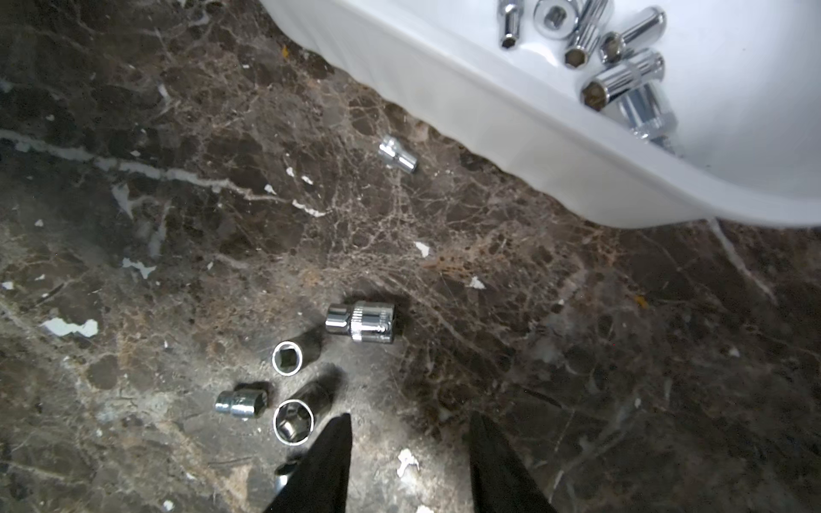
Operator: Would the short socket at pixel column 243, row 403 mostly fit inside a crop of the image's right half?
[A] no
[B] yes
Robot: A
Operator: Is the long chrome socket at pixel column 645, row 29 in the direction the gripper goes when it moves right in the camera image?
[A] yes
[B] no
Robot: A
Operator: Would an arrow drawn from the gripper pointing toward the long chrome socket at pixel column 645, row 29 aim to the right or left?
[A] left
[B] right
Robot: B
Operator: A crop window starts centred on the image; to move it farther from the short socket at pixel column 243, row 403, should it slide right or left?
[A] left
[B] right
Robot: B
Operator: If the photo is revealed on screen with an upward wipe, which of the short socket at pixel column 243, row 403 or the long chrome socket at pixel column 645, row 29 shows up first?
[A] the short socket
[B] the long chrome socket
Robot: A
